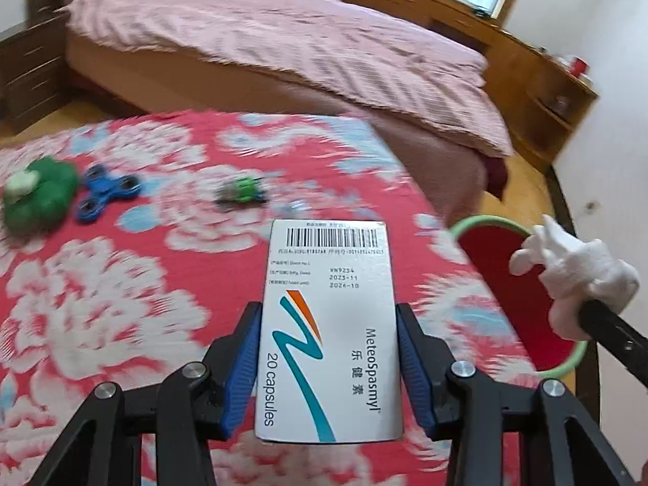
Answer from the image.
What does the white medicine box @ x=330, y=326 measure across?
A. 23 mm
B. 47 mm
B.
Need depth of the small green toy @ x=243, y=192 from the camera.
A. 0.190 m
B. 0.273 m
B.
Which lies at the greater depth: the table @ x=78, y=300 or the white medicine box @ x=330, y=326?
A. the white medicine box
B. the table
B.
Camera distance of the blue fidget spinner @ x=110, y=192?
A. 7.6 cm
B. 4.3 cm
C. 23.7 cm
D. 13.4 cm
C.
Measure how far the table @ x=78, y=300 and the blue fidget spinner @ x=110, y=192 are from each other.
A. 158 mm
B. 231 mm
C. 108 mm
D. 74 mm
C.
